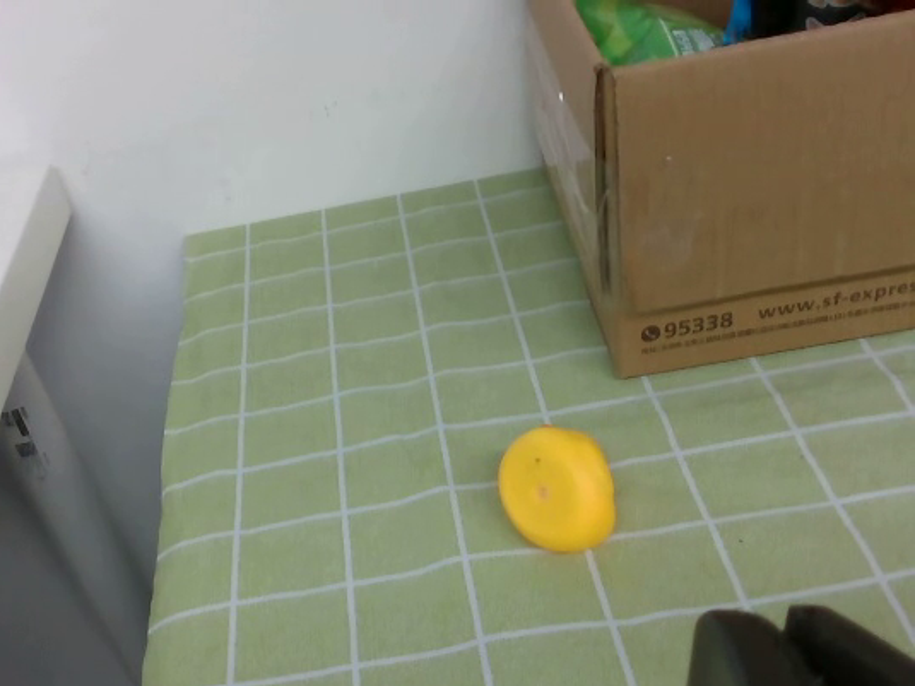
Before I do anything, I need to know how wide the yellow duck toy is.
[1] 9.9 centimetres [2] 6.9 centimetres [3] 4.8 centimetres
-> 3
